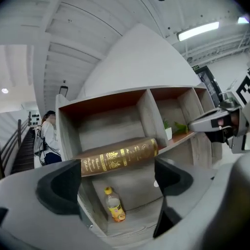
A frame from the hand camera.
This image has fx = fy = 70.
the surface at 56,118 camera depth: 17 cm
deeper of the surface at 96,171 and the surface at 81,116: the surface at 81,116
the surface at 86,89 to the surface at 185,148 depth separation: 133 cm
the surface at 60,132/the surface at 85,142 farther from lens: the surface at 85,142
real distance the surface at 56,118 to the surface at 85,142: 16 cm
